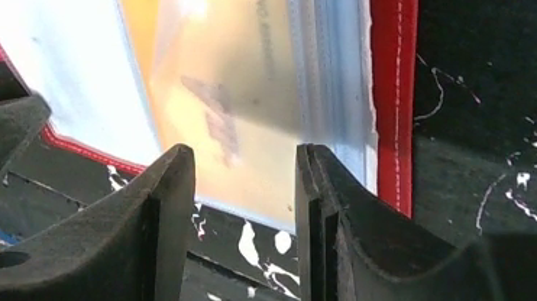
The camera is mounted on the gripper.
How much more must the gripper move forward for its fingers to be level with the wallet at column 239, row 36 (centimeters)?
2.0

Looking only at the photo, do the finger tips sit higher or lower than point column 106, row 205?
Higher

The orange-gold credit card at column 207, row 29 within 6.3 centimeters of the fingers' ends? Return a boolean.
True

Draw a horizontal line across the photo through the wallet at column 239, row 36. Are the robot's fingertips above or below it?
Below

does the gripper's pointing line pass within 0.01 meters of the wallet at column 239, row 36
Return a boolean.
False

